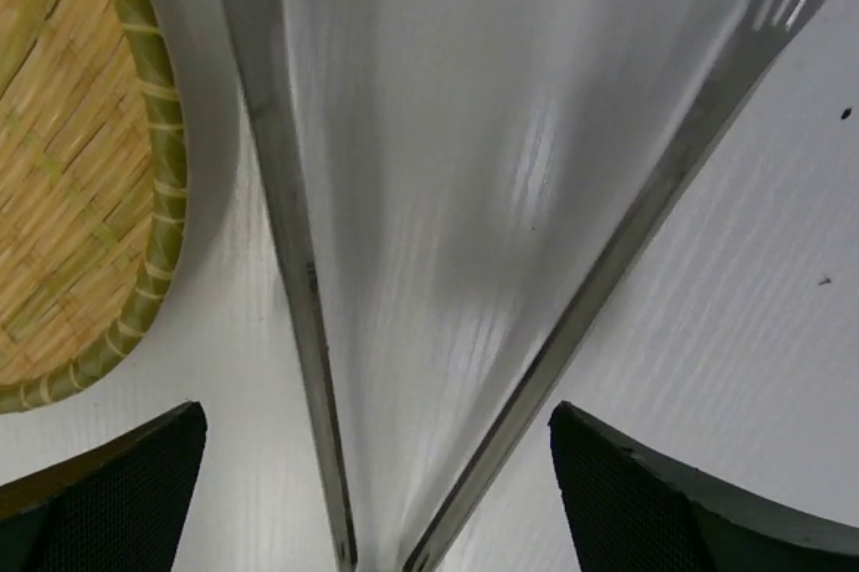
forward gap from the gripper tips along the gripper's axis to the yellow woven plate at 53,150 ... 5 centimeters
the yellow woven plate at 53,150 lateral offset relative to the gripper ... left: 8 centimeters
